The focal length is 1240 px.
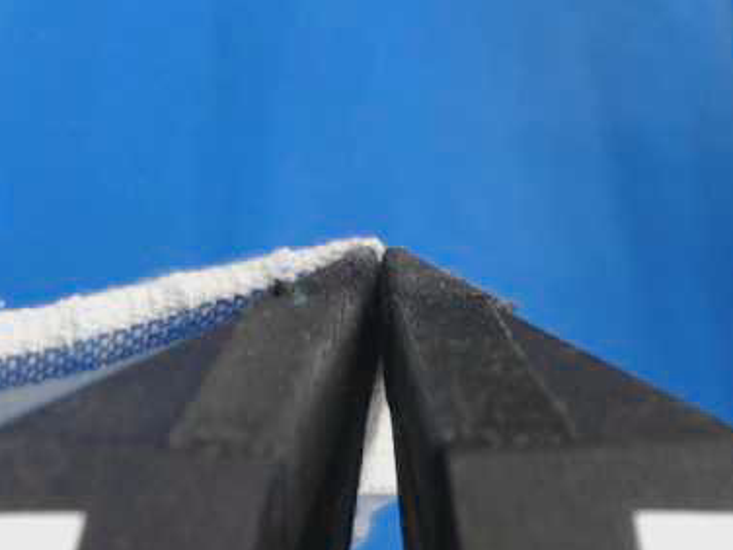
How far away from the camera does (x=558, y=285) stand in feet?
1.163

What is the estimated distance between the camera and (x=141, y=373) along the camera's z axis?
0.111 m

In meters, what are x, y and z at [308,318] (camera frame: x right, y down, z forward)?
(-0.006, 0.005, 0.128)

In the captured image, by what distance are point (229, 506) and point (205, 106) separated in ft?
0.907

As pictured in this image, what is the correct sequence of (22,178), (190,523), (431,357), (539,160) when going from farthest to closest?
(539,160) > (22,178) > (431,357) > (190,523)

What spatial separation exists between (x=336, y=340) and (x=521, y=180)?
25.0cm

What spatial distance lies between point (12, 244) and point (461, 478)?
9.78 inches

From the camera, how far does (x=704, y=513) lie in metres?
0.078

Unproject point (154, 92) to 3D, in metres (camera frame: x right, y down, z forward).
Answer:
(-0.059, -0.051, 0.344)

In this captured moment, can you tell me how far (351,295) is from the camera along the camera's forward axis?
0.138 meters

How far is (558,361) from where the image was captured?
113 millimetres

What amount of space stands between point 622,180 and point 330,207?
0.312 feet

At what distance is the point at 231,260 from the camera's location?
328mm

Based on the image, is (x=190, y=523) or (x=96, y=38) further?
(x=96, y=38)

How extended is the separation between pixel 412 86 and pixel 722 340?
0.118 m

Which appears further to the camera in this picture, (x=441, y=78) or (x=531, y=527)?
(x=441, y=78)

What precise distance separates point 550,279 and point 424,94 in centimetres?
6.8

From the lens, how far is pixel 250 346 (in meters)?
0.118

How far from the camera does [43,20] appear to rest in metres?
0.343

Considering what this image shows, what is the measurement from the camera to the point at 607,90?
0.392 meters

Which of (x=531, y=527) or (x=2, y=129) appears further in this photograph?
(x=2, y=129)

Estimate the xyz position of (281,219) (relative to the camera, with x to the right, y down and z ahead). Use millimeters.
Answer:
(-23, -15, 338)

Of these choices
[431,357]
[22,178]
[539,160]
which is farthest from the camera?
[539,160]
